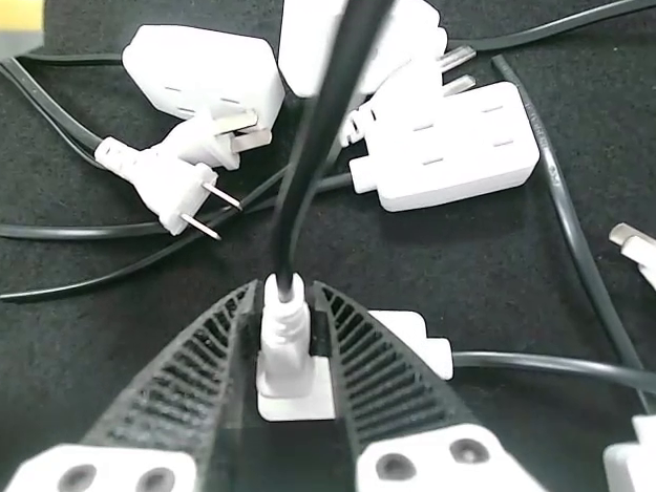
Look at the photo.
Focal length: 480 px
Tell me the distance from the viewpoint to the plug at 279,343. I need it in centimetres. Answer in a sentence. Judging by eye, the plug at 279,343 is 11.8 cm from the camera.
What depth does the camera see the spot at pixel 562,457 at, in centimetres? Answer in a sentence. Seen from the camera, the spot at pixel 562,457 lies at a depth of 14.1 cm.
what's the real distance the plug at 279,343 to the spot at pixel 488,342
I need it in centimetres. Reply in plain English. Straight-line distance, the plug at 279,343 to the spot at pixel 488,342: 7.0 cm.
which one is more distant the spot at pixel 328,444 or the spot at pixel 57,157
Answer in a sentence. In terms of distance to the camera, between the spot at pixel 328,444 and the spot at pixel 57,157 the larger belongs to the spot at pixel 57,157.
Depth to the spot at pixel 544,150, please. I need it in centimetres. Answer in a sentence. Looking through the camera, the spot at pixel 544,150 is about 15.3 cm away.
Are the camera and the spot at pixel 488,342 less than 20 cm apart? Yes.
